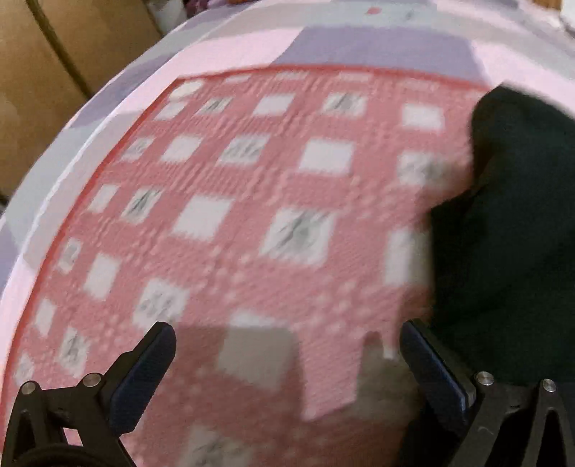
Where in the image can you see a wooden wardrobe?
(54,60)

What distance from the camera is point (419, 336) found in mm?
75

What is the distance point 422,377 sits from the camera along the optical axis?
66 mm

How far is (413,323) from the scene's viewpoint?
0.08 m

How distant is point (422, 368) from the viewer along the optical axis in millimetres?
67

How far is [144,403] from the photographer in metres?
0.06

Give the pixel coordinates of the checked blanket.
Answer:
(251,215)

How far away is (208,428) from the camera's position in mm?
90

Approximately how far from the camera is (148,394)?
0.205 ft

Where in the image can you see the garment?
(514,223)

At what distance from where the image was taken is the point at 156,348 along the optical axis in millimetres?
78
